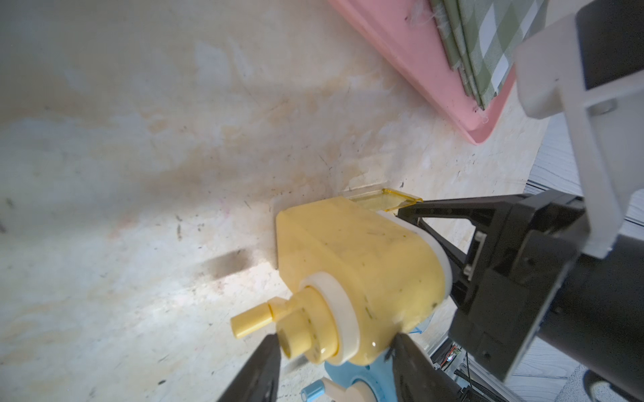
Of the pair point 103,324 and point 256,362, the one farther out is point 103,324.
Of point 457,53 and point 567,35, the more distant from the viewpoint is point 457,53.
The Euclidean distance from point 73,263 to point 103,324 measures 0.031 meters.
